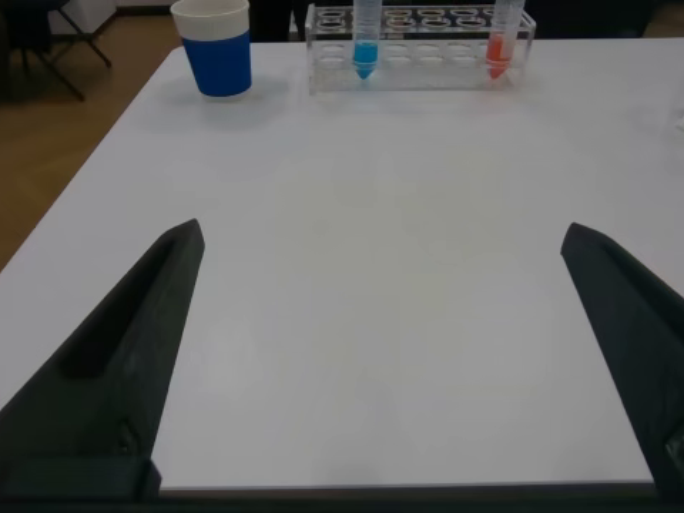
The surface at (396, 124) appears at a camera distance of 459 mm.
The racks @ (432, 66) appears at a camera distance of 517 mm.
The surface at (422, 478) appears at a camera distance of 219 mm.
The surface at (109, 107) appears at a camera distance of 2087 mm.
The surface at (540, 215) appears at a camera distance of 355 mm.
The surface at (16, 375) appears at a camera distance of 263 mm.
